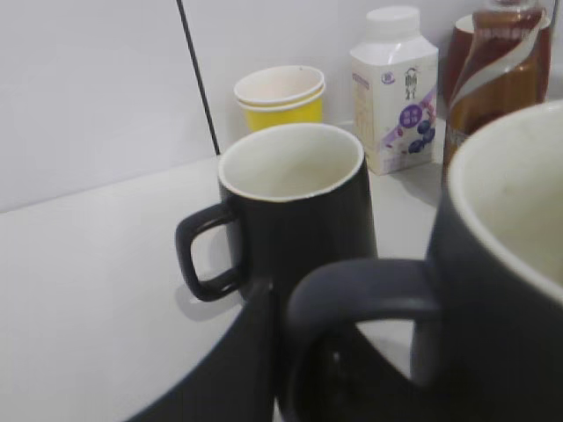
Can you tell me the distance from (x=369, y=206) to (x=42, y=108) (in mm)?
287

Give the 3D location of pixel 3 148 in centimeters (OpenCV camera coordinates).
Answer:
(-23.3, -4.0, 36.6)

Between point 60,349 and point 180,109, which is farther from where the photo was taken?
point 180,109

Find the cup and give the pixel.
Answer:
(509, 265)

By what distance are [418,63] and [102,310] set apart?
0.917 ft

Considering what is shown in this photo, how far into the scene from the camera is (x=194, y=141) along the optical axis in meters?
0.42

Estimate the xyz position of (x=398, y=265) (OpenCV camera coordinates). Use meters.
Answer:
(0.022, 0.013, 0.083)

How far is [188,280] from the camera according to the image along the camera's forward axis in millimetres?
230

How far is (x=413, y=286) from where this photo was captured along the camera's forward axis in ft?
0.26

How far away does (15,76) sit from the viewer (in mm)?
344

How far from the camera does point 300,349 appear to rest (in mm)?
86

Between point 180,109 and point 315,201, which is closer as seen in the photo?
point 315,201

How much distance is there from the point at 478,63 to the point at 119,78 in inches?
10.99

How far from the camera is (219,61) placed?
39.2 centimetres

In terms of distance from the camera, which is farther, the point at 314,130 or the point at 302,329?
the point at 314,130

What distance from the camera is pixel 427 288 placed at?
7.8 cm

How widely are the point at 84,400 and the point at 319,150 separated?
0.608 feet

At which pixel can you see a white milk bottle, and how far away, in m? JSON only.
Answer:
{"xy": [396, 89], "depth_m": 0.331}

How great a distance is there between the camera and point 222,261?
29.9 cm
